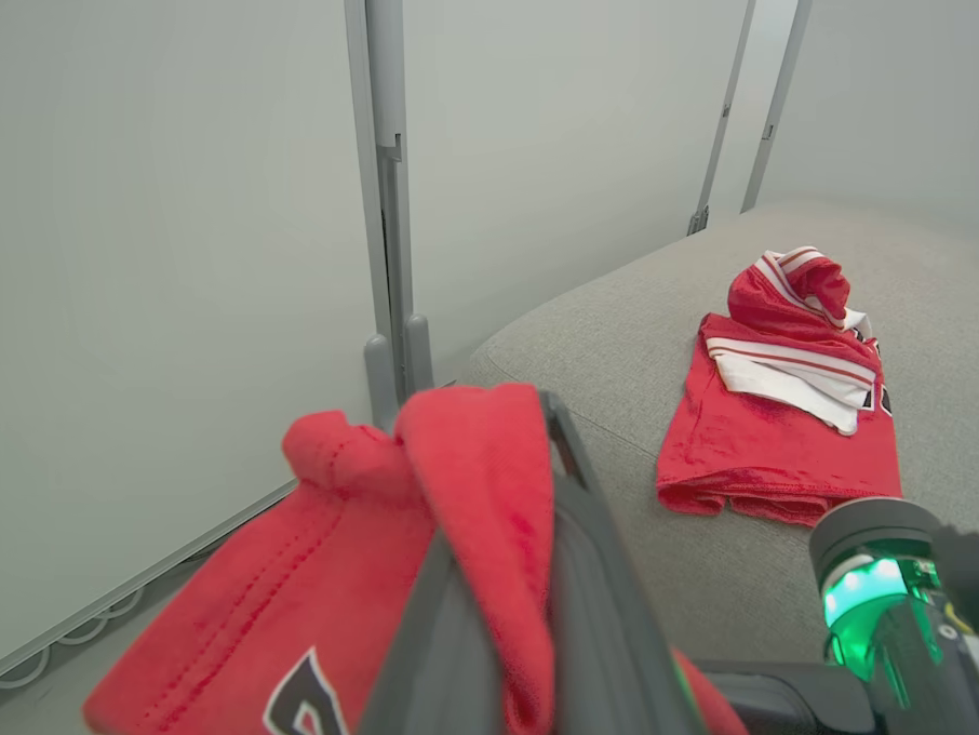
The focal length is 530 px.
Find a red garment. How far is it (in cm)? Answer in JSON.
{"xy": [777, 450], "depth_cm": 39.7}
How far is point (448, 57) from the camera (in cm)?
66.4
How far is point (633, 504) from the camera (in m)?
0.44
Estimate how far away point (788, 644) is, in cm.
37.2
